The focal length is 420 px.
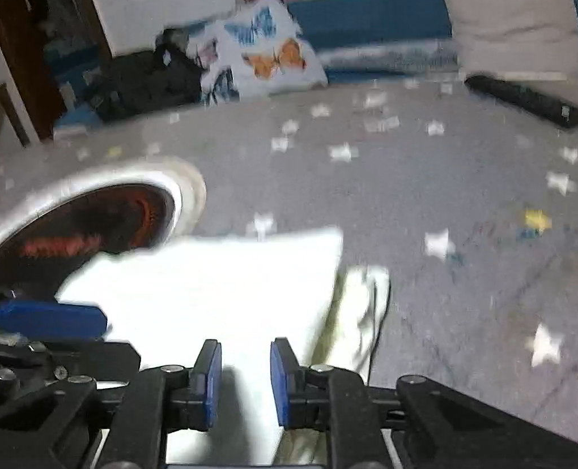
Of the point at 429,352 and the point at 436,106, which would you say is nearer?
the point at 429,352

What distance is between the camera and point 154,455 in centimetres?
5.8

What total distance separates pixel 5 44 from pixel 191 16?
1413 millimetres

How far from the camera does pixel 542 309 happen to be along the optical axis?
0.620 feet

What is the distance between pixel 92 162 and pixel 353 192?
38.1 cm

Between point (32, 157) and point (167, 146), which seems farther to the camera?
point (32, 157)

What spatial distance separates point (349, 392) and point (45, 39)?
4.128 m

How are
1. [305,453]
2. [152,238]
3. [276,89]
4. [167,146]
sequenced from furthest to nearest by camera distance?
[276,89], [167,146], [152,238], [305,453]

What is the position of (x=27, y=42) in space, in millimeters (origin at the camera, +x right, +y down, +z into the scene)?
(-1793, -1386, 2317)

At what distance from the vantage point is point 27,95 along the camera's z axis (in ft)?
7.764

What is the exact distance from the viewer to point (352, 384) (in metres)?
0.090

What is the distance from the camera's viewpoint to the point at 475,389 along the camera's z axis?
164mm

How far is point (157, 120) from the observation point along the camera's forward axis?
1.966 ft

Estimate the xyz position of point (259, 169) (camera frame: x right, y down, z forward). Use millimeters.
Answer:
(-27, -59, 380)

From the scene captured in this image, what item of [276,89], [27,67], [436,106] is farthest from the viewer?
[27,67]

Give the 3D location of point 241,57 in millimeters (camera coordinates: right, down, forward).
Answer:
(-175, -698, 1546)

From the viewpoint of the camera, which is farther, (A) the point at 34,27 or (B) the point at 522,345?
(A) the point at 34,27

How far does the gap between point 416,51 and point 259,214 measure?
1.605 m

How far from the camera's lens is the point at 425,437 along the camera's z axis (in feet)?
0.216

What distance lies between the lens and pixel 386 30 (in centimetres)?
161.5

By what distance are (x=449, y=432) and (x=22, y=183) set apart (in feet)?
2.094

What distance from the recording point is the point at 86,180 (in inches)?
18.55

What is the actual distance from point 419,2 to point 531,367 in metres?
1.753
